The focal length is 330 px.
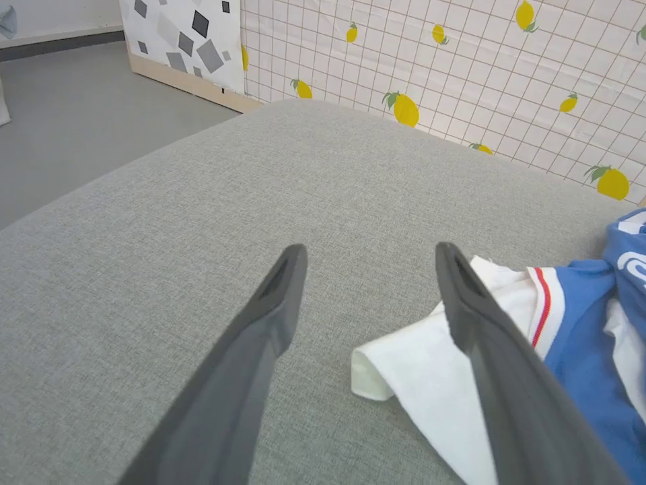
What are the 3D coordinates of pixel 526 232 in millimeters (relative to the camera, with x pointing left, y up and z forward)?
(-185, 10, 281)

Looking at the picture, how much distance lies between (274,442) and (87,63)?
1.803 meters

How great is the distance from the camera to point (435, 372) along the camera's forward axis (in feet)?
0.590

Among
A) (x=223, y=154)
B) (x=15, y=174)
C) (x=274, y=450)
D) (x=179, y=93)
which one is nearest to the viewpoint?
(x=274, y=450)

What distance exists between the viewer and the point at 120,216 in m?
0.265

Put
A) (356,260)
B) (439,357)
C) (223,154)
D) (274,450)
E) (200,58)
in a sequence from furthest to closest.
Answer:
1. (200,58)
2. (223,154)
3. (356,260)
4. (439,357)
5. (274,450)

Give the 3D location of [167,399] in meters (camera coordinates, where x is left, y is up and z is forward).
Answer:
(0.078, -0.079, 0.175)

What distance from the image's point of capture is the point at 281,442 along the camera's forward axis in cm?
16.4

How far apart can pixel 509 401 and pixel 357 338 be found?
0.468ft

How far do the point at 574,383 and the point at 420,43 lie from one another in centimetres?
86.8

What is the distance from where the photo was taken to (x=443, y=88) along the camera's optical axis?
2.747 feet

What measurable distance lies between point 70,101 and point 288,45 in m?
0.790

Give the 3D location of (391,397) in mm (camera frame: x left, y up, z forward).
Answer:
(-37, -84, 178)

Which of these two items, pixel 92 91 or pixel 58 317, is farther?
pixel 92 91

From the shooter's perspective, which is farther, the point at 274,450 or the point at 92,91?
the point at 92,91

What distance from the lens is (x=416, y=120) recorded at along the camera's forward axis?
916 millimetres

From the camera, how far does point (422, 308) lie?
0.711 feet

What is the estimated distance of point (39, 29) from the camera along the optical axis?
1.379 metres

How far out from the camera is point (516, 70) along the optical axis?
734mm

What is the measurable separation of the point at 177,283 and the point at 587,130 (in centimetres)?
95.0

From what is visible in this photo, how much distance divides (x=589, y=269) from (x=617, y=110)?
0.762 m

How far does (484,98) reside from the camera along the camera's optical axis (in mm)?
804
